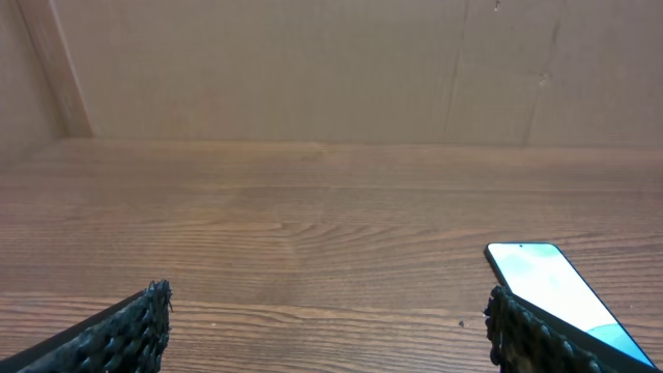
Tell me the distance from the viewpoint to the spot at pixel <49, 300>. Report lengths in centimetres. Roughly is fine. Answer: ~31 cm
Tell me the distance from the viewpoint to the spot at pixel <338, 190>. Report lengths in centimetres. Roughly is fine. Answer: ~47 cm
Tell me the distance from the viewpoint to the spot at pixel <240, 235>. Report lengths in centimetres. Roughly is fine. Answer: ~39 cm
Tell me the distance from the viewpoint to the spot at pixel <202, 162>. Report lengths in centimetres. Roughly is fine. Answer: ~55 cm
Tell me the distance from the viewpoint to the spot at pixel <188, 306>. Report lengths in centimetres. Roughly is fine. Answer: ~30 cm
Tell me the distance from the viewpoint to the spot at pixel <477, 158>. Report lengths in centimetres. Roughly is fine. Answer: ~56 cm
